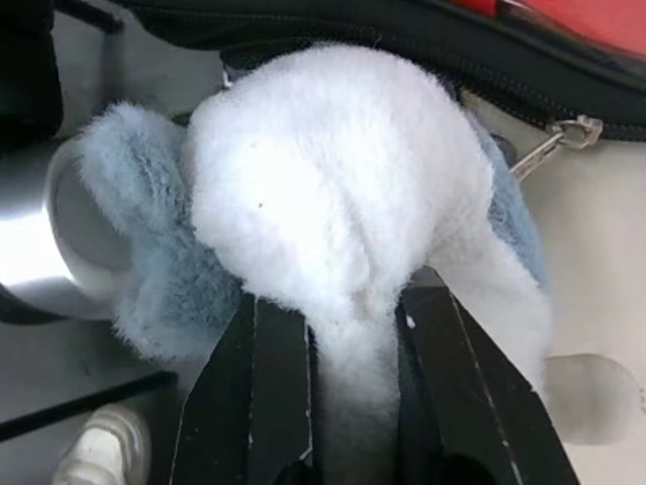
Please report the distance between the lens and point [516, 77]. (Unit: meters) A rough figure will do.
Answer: 0.17 m
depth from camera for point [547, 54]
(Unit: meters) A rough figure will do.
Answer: 0.16 m
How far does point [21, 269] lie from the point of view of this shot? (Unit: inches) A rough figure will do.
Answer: 10 in
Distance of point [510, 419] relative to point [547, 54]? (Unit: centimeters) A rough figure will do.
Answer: 11 cm
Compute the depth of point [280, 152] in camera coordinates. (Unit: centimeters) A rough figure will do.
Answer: 8 cm
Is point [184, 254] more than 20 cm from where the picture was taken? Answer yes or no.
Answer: no
